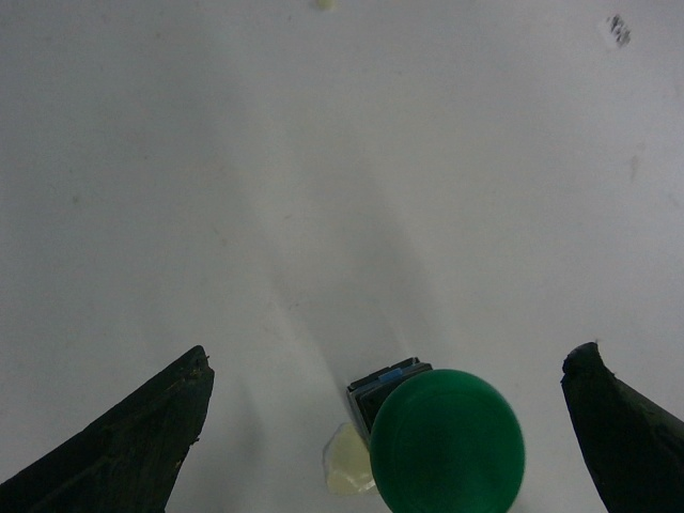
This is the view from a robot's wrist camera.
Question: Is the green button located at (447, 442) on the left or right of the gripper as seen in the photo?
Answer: The lateral correction needed for the green button located at (447, 442) is to the right.

